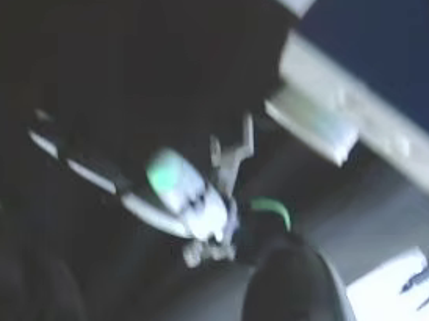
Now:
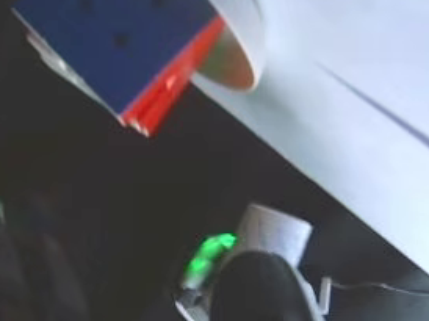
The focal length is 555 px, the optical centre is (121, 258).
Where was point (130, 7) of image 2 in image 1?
out of view
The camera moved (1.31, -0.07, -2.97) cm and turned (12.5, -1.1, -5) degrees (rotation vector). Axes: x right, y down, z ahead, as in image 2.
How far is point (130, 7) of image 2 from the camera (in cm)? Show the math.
Same point in image 1: out of view, so can't triangulate
Depth by eye ≈ 25.1 cm
